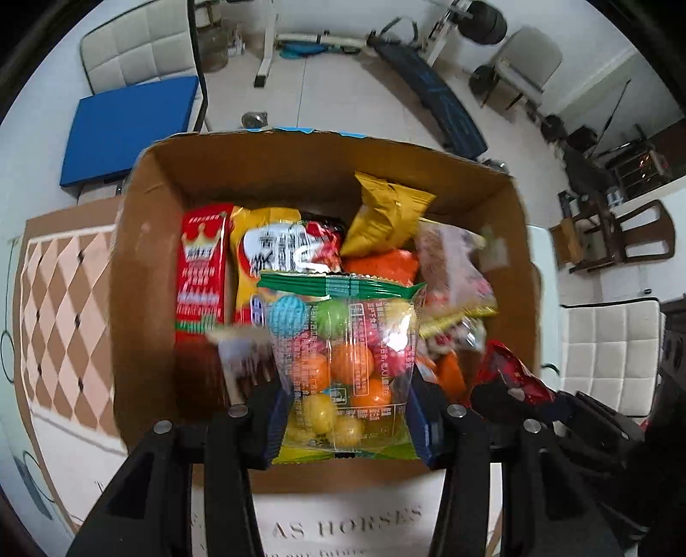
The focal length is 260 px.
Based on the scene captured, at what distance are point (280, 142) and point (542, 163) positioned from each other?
223.8cm

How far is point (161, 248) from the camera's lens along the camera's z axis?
0.628ft

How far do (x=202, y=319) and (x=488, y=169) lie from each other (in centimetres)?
29.3

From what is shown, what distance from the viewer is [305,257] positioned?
223mm

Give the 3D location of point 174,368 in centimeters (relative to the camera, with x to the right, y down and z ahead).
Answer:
(-16.3, 7.6, 20.7)

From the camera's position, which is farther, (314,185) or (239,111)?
(239,111)

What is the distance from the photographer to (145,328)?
16.7cm

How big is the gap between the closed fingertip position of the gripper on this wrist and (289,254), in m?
0.119

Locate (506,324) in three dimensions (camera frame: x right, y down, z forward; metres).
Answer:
(0.161, 0.035, 0.224)

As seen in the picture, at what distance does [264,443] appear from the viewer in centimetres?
6.9

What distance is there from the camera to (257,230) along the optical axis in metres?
0.222

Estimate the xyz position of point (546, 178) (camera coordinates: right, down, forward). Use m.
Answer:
(1.542, -0.844, 1.428)

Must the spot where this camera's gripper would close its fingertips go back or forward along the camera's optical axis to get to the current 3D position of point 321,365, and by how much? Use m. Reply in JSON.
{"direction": "back", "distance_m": 0.035}

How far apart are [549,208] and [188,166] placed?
203.6 cm

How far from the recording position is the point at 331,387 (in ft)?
0.308

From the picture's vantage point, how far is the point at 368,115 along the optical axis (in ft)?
3.825

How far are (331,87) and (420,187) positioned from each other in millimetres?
1391

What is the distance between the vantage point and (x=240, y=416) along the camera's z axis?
7.7 centimetres

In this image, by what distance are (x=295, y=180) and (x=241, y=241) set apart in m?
0.074

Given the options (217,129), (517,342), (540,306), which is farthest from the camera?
(217,129)

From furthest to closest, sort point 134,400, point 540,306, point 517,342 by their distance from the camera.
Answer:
point 540,306 > point 517,342 > point 134,400

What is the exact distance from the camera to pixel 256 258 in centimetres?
21.2

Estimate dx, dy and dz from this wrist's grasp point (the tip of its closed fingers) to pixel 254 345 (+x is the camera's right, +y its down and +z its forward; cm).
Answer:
(-6.3, 0.5, 4.5)

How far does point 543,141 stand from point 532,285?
241.5 cm

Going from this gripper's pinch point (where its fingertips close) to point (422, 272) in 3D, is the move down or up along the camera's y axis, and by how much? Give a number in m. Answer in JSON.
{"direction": "up", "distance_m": 0.051}

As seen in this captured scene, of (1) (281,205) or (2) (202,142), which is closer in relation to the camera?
(2) (202,142)

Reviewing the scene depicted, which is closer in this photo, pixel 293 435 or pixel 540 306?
pixel 293 435
